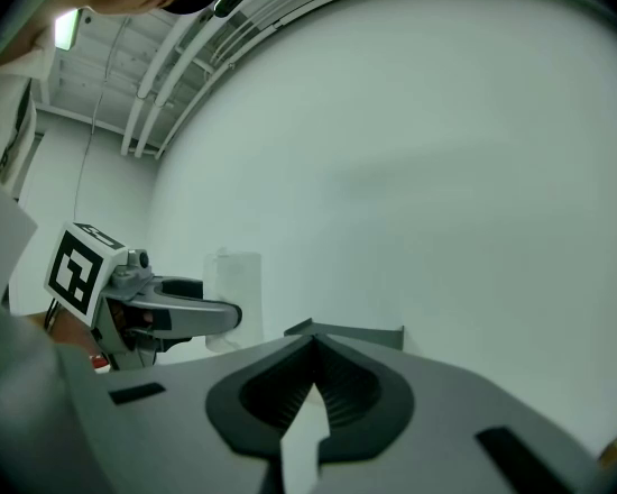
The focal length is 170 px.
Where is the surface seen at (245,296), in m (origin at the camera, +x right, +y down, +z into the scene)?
(-0.061, 0.048, 0.154)

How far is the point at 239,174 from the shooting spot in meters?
0.487

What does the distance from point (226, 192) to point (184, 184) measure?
1.707ft

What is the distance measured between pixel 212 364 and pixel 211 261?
0.114m

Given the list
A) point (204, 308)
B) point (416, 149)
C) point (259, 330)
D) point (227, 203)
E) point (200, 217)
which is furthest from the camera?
point (200, 217)

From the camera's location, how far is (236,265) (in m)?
0.153

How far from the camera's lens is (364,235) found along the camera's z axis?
27.0cm

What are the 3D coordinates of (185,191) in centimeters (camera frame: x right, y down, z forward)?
(-64.1, -29.2, 75.9)

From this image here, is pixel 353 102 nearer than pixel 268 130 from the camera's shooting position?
Yes

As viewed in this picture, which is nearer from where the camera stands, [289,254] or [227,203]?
[289,254]

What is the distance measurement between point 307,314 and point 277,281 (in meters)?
0.098

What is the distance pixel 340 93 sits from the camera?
1.079 ft

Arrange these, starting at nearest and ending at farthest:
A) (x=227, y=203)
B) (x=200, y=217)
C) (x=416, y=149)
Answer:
(x=416, y=149) < (x=227, y=203) < (x=200, y=217)

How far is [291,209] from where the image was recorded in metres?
0.358

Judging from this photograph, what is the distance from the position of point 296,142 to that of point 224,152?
1.212 feet

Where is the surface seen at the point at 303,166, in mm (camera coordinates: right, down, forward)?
(-12, -177, 355)

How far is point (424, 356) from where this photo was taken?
0.194 meters

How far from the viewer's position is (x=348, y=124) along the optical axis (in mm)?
309

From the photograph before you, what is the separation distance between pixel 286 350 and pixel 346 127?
15.50 inches

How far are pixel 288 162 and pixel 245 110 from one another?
1.435 ft

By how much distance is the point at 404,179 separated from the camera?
0.243 meters

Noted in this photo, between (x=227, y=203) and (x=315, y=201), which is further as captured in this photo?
(x=227, y=203)

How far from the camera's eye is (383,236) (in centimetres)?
25.3
